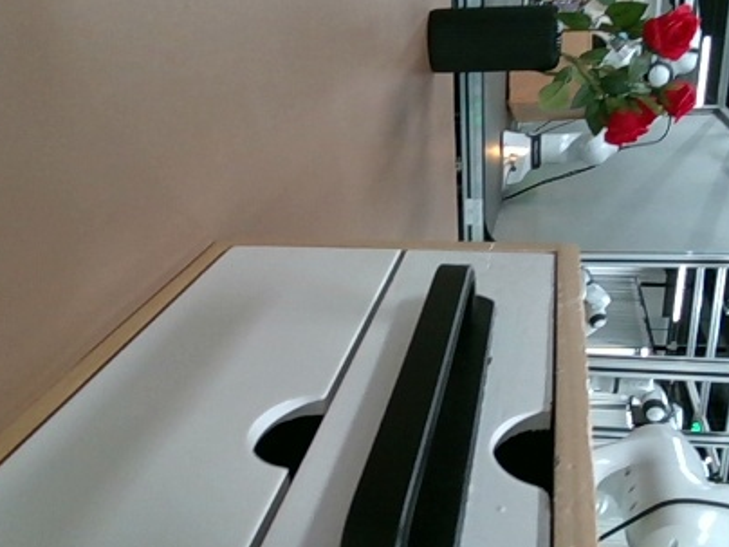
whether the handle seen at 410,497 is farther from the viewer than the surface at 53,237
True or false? false
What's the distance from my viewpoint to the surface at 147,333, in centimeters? 32.3 cm from the camera.
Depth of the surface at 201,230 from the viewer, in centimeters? The depth is 40.0 cm.
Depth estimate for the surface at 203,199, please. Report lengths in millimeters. It's 401 mm away.
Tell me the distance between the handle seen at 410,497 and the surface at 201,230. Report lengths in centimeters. They're about 26.7 cm apart.
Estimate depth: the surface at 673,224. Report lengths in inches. 87.9 in, roughly.
